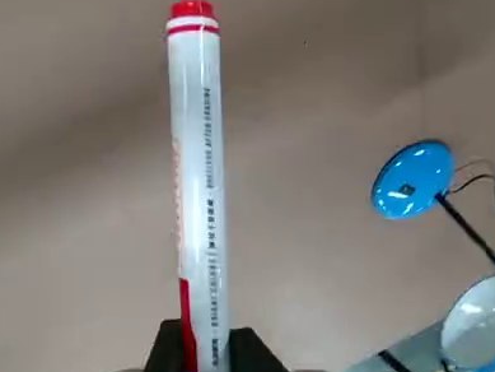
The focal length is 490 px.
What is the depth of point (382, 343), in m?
1.029
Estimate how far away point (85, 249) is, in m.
0.632
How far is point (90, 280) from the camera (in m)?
0.667
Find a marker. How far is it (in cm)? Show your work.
Position in the image: (192, 28)
Edge pixels: (178, 236), (224, 235)
Apparent size = √((224 − 178)² + (236 − 235)²) = 46 px
Physical size ≈ 1.3 cm
Depth = focal length × physical size / apparent size = 490 × 1.3 / 46 = 13.8 cm
